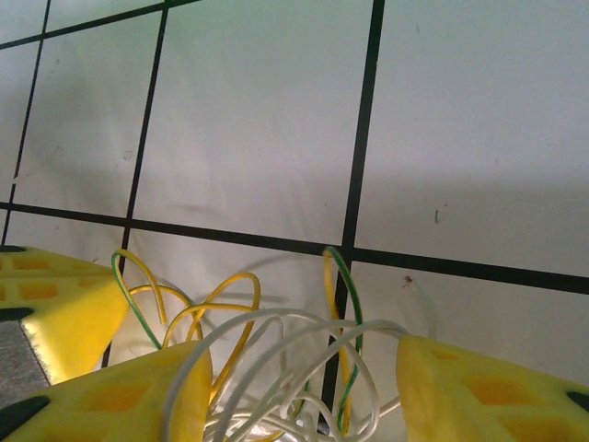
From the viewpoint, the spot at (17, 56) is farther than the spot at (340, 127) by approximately 0.102 metres.
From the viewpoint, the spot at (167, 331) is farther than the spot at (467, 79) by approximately 0.037 metres.
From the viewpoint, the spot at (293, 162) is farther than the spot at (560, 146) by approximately 0.034 metres.
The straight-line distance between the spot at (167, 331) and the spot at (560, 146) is 0.139 metres.
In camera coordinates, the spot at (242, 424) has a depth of 0.118 metres.
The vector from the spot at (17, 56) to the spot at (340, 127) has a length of 0.221 metres.
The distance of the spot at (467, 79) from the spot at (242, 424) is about 0.126 metres.
